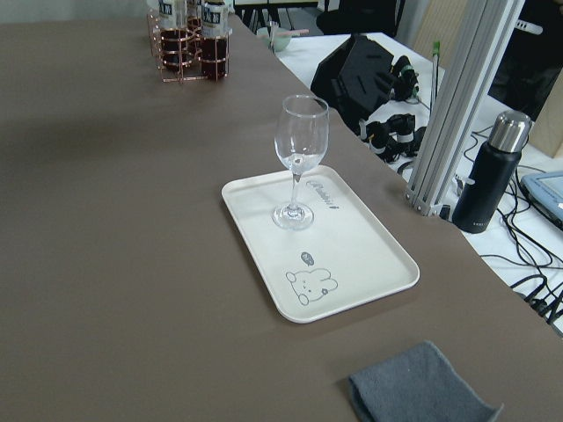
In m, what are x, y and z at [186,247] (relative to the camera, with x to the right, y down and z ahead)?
(-0.138, 0.055, 0.588)

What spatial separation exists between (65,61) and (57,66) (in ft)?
0.112

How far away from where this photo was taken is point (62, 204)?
0.636m

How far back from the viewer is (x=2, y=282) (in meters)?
0.515

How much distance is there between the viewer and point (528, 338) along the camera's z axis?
20.06 inches

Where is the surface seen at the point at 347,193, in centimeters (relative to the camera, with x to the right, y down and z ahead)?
(11.5, -2.8, 71.5)

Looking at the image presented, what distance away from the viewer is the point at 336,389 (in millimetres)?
440

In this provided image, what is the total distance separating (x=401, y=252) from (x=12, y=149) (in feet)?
2.303

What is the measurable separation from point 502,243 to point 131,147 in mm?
700

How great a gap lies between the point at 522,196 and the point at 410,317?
0.497 m

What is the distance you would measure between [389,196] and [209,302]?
0.380m

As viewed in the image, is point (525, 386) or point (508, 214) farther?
point (508, 214)

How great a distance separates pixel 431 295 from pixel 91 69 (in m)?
0.988

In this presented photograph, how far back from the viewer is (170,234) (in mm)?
605

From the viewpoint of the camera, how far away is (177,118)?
88.0 cm

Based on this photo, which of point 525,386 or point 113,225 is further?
point 113,225

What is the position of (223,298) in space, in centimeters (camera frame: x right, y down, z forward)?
(-7.6, 11.5, 52.4)

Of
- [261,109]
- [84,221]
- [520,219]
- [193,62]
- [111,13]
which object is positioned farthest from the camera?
[111,13]

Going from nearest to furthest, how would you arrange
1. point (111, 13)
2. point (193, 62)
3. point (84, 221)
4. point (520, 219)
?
point (84, 221) < point (520, 219) < point (193, 62) < point (111, 13)

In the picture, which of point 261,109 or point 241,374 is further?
point 261,109

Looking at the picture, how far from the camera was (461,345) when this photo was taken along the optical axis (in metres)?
0.495

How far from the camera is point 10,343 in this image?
0.453m

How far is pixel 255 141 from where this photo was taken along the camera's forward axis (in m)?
0.829
